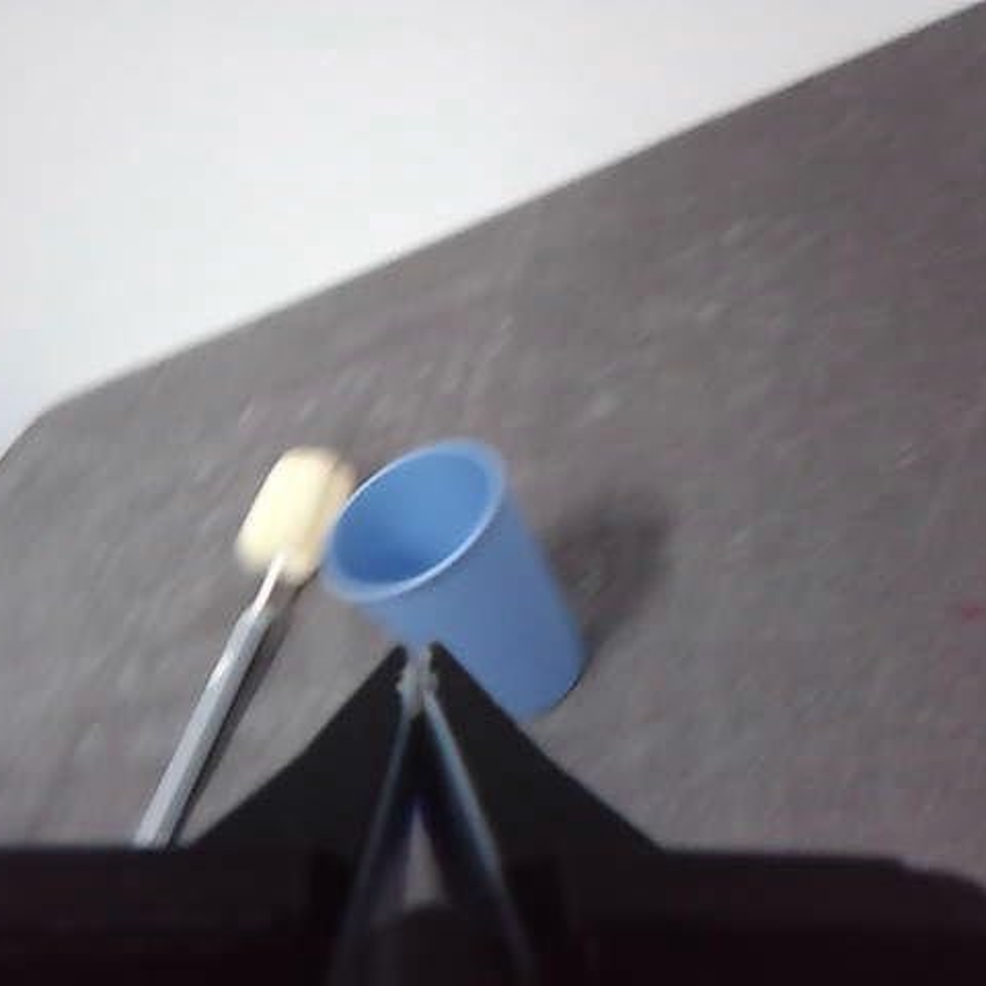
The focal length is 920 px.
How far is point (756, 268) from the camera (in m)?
0.548
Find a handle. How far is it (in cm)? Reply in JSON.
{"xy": [163, 816], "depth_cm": 47.0}
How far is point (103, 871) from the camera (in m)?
0.047
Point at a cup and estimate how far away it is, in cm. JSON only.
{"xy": [440, 590], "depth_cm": 33.7}
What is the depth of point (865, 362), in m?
0.446
